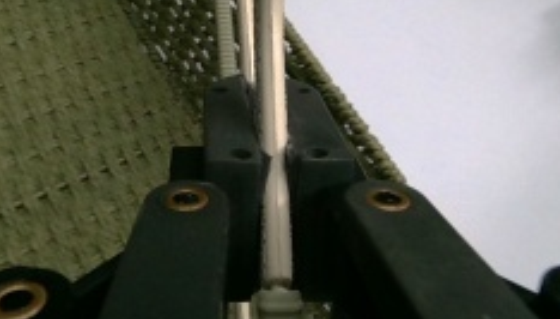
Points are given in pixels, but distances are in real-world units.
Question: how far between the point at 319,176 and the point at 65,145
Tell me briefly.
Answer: 0.238 m

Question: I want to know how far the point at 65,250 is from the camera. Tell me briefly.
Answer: 0.264 m from the camera.

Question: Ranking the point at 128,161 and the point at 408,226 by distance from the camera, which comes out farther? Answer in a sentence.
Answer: The point at 128,161 is the more distant one.

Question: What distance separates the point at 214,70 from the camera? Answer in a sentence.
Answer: I'd estimate 0.292 m.

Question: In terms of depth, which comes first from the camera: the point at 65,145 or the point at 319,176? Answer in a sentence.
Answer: The nearer one is the point at 319,176.

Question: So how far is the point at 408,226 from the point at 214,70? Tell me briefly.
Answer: Roughly 0.234 m in a straight line.

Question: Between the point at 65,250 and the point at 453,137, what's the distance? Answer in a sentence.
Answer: My estimate is 0.305 m.

